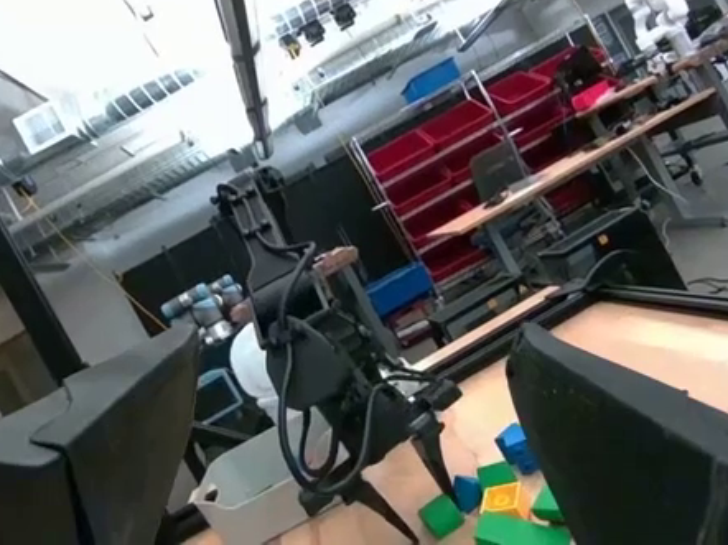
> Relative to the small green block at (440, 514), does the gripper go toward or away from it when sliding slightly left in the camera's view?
away from
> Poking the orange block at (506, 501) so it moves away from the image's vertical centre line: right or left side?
left
